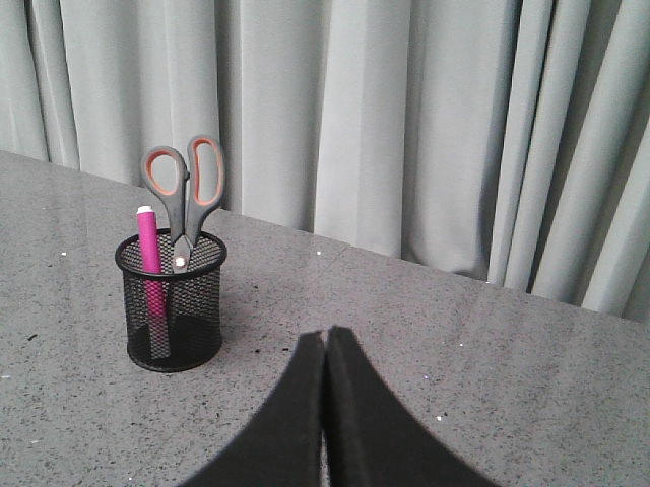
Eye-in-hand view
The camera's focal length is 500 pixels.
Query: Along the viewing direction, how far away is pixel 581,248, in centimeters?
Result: Pixel 581,248 sits about 60.6cm away.
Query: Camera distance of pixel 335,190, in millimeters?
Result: I'd estimate 668mm.
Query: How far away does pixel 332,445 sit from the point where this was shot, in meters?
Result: 0.084m.
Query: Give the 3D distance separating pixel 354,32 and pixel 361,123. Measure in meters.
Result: ~0.102m
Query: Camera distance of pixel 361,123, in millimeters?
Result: Depth: 607mm.
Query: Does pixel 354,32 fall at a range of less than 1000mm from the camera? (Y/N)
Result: Y.
